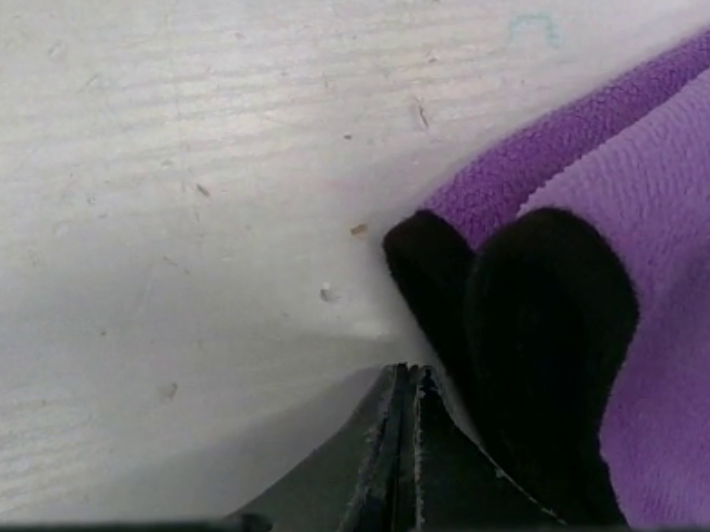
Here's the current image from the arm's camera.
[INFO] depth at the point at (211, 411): 15 cm
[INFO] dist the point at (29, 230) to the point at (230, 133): 4 cm
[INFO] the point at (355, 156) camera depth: 15 cm
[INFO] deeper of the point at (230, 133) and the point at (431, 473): the point at (230, 133)
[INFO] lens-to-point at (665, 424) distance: 15 cm
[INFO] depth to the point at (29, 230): 14 cm
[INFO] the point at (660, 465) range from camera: 15 cm
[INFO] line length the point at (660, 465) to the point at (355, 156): 10 cm
